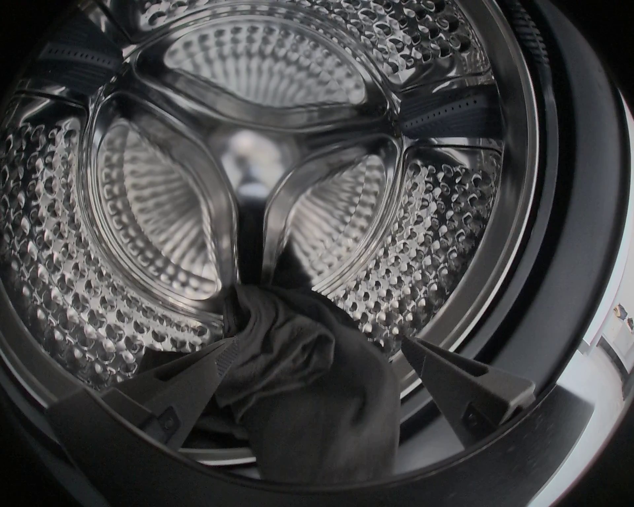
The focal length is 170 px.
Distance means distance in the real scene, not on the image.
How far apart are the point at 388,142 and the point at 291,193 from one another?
16.6 centimetres

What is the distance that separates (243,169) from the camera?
6.92 inches

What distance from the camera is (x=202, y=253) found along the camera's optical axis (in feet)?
0.727

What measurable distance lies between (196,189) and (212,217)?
4.1 cm

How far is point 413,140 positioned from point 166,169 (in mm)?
336

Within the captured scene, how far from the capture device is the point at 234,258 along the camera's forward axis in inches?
8.98

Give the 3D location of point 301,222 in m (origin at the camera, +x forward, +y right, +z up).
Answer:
(0.247, -0.021, 0.044)

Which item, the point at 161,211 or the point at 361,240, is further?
the point at 361,240

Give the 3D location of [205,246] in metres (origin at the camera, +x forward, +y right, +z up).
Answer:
(0.217, -0.157, 0.009)

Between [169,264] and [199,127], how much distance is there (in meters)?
0.189

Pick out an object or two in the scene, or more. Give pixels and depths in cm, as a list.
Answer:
- drum (159, 218): 17.7 cm

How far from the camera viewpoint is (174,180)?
0.162m

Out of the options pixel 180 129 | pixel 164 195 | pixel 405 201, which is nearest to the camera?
pixel 180 129

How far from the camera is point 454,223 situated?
0.178 meters

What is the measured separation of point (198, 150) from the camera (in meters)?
0.151

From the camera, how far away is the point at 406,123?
0.179 m

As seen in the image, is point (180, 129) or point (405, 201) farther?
point (405, 201)

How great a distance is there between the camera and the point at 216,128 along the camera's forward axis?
0.145 meters
